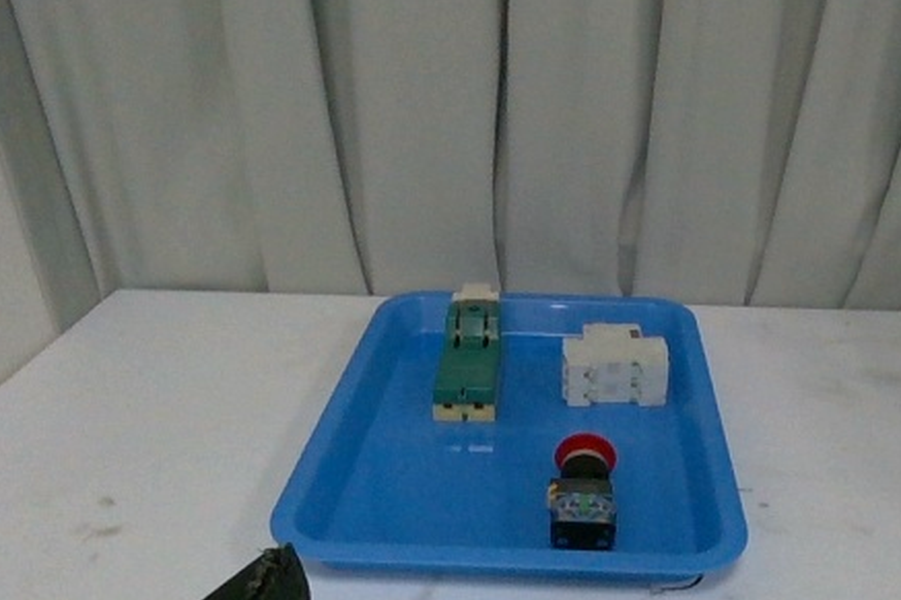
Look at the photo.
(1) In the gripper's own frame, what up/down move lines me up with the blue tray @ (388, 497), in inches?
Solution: It's 10 inches down in the gripper's frame.
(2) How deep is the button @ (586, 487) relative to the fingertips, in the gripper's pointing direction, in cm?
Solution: It's 30 centimetres.
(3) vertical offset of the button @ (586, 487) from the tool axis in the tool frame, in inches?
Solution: Shift 9 inches down.
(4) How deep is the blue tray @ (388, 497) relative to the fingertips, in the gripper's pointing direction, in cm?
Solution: It's 33 centimetres.
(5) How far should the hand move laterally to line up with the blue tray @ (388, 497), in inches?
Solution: Approximately 4 inches to the left.
